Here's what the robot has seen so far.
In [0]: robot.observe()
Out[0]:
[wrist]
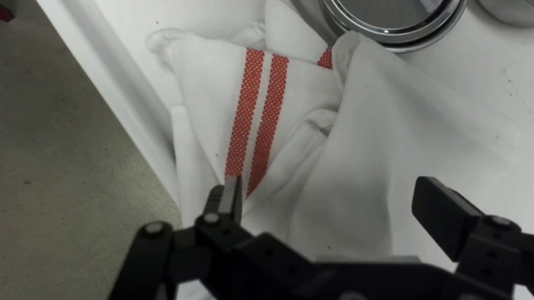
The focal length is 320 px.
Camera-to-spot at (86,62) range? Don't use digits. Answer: Nineteen centimetres
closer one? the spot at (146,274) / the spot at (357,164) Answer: The spot at (146,274)
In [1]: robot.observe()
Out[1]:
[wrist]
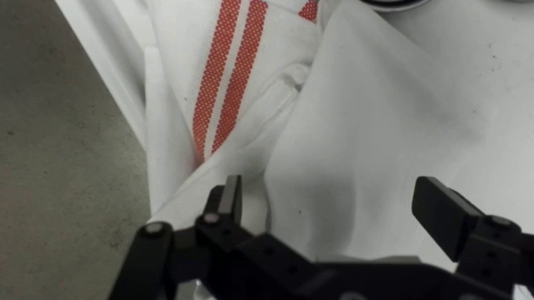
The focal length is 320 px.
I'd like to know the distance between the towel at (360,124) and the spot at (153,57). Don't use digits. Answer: Thirteen centimetres
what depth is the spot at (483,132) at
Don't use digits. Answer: Twenty-two centimetres
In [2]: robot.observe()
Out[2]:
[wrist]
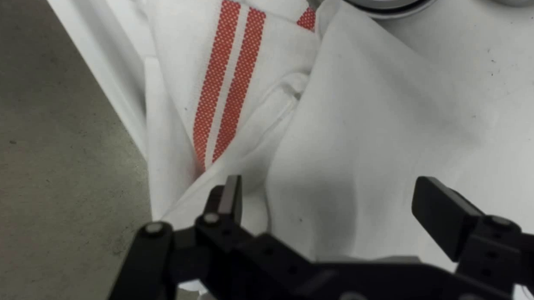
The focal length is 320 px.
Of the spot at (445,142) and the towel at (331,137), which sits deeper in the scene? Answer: The spot at (445,142)
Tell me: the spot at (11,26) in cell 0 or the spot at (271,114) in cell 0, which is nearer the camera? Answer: The spot at (271,114) in cell 0
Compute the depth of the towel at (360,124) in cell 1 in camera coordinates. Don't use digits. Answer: Nineteen centimetres
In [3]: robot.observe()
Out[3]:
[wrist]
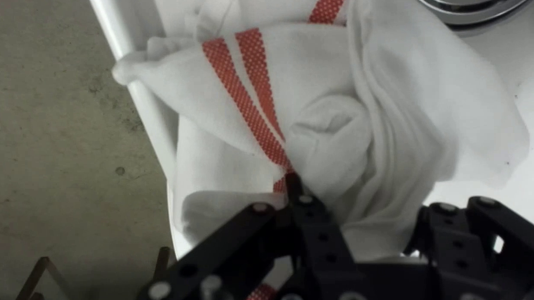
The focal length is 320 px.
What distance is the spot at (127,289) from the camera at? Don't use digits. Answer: One hundred forty-one centimetres
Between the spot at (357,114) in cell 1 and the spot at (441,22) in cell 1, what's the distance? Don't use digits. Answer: Nine centimetres
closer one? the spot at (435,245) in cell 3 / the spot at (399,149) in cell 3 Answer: The spot at (435,245) in cell 3
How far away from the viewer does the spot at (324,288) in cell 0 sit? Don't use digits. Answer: Seven centimetres
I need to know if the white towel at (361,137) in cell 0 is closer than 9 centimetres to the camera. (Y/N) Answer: N
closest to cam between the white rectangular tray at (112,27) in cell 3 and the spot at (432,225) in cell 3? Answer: The spot at (432,225) in cell 3
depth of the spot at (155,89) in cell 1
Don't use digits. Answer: Nineteen centimetres
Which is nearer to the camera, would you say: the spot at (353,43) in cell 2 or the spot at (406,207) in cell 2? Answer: The spot at (353,43) in cell 2
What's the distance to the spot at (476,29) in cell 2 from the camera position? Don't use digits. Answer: Twenty-two centimetres
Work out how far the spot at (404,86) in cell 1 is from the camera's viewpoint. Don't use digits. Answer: Twenty centimetres
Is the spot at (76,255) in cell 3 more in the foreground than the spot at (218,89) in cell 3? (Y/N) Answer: N
